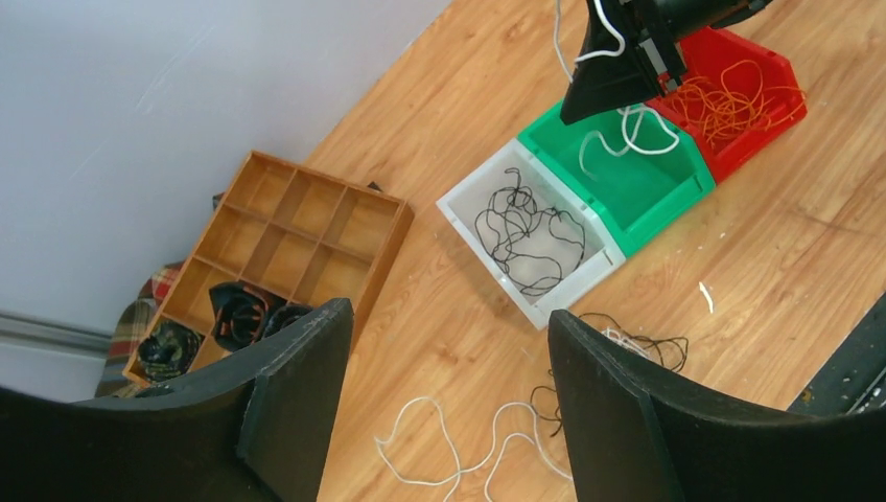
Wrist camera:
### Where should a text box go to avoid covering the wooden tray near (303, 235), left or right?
Right

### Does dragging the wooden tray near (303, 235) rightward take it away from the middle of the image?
No

